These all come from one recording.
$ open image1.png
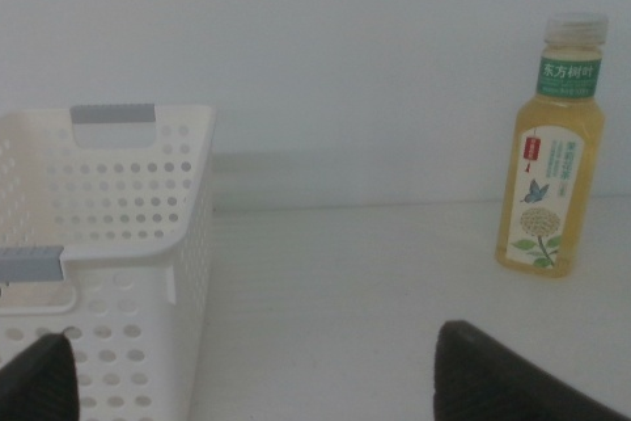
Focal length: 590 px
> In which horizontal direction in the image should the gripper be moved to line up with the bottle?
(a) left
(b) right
b
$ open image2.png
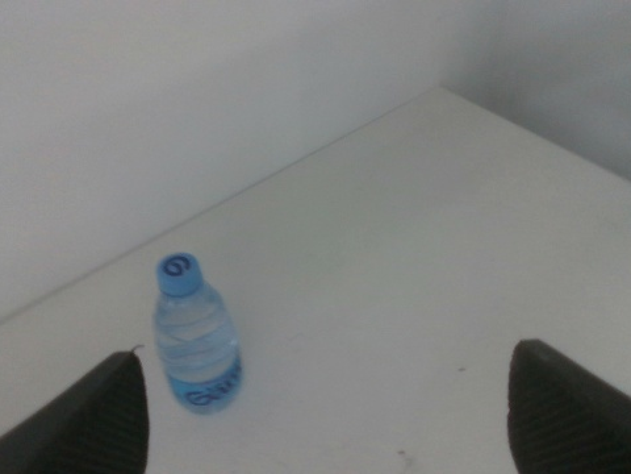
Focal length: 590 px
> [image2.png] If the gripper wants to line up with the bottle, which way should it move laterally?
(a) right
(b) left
b
